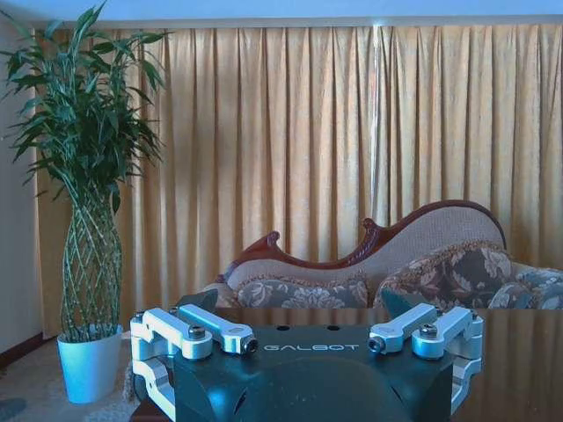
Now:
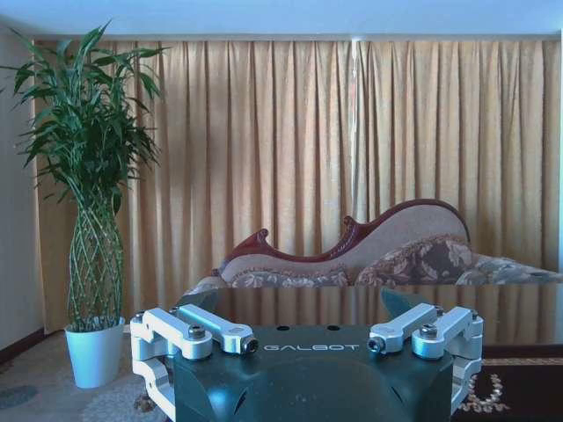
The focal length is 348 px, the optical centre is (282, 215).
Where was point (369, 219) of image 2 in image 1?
[390, 222]
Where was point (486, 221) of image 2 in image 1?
[520, 225]
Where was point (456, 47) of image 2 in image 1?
[490, 33]
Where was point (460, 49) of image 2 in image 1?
[494, 35]
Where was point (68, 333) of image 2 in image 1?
[60, 343]
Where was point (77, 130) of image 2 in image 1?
[71, 121]
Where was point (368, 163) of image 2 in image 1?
[389, 160]
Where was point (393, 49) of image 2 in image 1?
[419, 35]
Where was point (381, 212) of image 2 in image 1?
[404, 214]
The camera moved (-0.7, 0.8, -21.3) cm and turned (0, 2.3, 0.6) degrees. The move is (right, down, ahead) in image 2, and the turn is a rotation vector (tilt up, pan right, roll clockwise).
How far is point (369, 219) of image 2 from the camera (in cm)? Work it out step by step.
Match in image 1: (390, 222)
Lens distortion: small
Without the rotation = (390, 222) rotated by (0, -2.3, -0.6) degrees = (375, 221)
Shift in x = 375 - 369 = 6 px, too small to triangulate
Depth by eye ~ 280.9 cm
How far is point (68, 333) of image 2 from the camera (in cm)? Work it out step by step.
Match in image 1: (60, 343)
Lens distortion: small
Without the rotation = (60, 343) rotated by (0, -2.3, -0.6) degrees = (41, 349)
Shift in x = 41 - 68 = -27 px
Pixels from centre = 41 - 282 = -241 px
Depth = (focal length * move right - pixels from centre * move ahead) / shift = (348 * (-0.7) - (-241) * (-21.3)) / (-27) = (-243.6 - 5133.3) / (-27) = -5376.9 / (-27) = 199.1 cm
